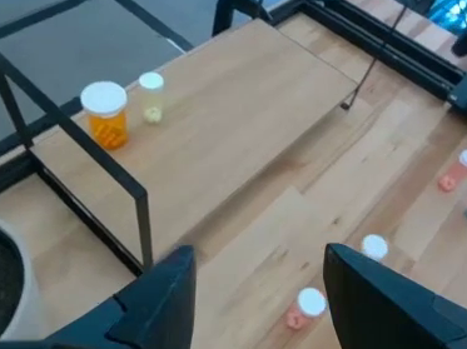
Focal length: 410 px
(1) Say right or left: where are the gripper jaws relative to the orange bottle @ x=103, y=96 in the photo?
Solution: right
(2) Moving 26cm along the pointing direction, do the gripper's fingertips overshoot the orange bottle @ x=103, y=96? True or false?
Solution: false
